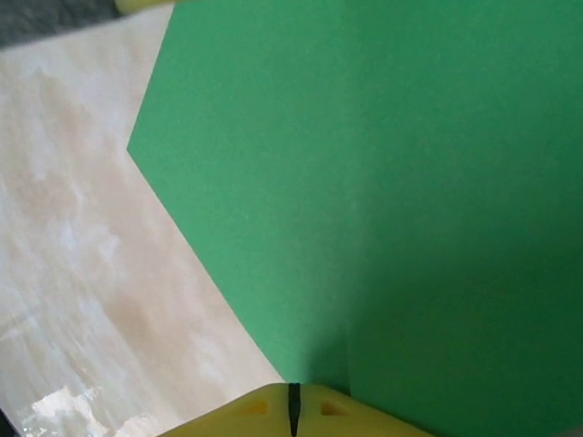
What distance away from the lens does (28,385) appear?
0.830 ft

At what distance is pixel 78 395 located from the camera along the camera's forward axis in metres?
0.197

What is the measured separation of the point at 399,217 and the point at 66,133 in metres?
0.111

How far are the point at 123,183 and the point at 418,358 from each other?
0.288 feet

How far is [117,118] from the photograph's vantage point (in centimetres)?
11.8

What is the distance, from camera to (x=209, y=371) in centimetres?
12.0

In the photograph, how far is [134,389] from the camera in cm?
15.6

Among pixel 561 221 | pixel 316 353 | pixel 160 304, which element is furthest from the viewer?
pixel 160 304

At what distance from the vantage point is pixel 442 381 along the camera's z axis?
0.071 metres

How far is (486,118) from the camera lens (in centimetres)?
5.9

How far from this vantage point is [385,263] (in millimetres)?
73

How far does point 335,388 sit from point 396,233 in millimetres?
35

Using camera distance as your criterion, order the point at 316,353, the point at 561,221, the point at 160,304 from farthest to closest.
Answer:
the point at 160,304 → the point at 316,353 → the point at 561,221

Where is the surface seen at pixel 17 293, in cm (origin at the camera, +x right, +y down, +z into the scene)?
(-12.9, 3.5, 22.0)

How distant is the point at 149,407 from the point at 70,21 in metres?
0.140

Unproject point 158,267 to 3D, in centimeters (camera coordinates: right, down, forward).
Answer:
(-3.5, 1.3, 12.4)

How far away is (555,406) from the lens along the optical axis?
0.061 metres

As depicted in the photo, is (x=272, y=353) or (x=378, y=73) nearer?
(x=378, y=73)

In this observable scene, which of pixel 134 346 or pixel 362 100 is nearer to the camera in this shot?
pixel 362 100

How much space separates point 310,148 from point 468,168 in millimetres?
27

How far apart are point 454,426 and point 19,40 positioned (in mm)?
74

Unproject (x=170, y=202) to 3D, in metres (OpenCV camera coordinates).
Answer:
(-0.029, -0.004, 0.112)

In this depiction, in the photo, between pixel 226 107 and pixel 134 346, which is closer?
pixel 226 107
